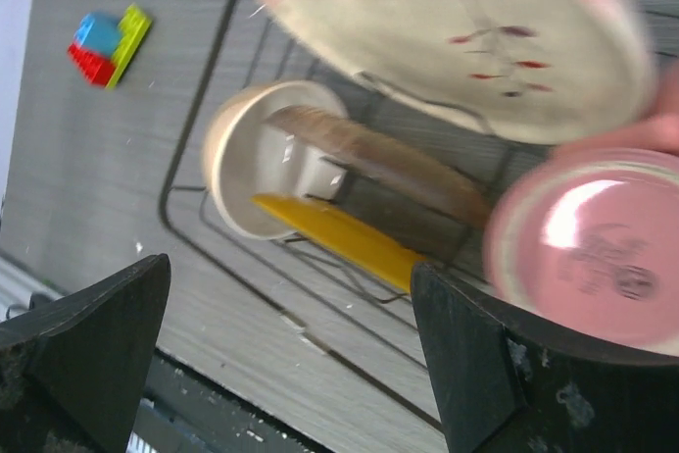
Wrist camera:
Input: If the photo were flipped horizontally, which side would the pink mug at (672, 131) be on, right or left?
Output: left
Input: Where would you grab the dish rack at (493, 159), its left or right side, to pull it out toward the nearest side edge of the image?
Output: right
